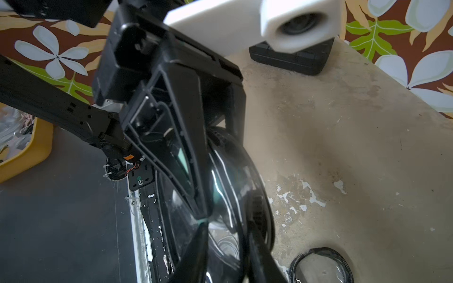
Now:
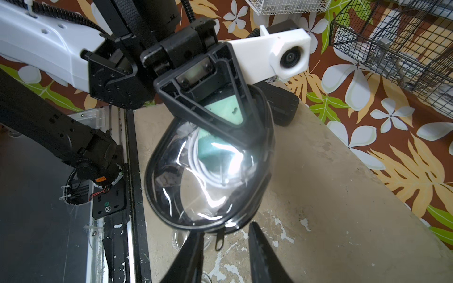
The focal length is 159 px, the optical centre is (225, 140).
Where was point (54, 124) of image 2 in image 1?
[71, 112]
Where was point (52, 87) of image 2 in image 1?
[76, 78]
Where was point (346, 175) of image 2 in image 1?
[401, 125]
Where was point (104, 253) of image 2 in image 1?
[143, 218]
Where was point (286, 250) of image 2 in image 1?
[315, 214]
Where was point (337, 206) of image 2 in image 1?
[384, 164]
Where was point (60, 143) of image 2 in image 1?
[81, 130]
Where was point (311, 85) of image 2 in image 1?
[353, 11]
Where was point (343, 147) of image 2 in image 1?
[399, 88]
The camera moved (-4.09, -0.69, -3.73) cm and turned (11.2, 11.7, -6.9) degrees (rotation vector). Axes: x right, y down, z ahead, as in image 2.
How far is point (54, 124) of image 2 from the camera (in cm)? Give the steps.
In image 1: (71, 112)
Lens distortion: small
Without the rotation = (71, 112) rotated by (-11.2, -11.7, 6.9) degrees = (3, 116)
Disparity in x = 3 - 54 = -51 px
Pixels from centre = 3 - 225 = -222 px
Depth = (focal length * move right - pixels from centre * move ahead) / disparity = (159 * (-4.09) - (-222) * (-3.73)) / (-51) = (-650.31 - 828.06) / (-51) = -1478.37 / (-51) = 29.0 cm
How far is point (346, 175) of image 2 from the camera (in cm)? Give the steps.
In image 1: (401, 125)
Lens distortion: small
Without the rotation = (401, 125) rotated by (-11.2, -11.7, 6.9) degrees = (342, 172)
Disparity in x = 342 - 346 = -4 px, too small to triangulate
Depth by eye: about 51.7 cm
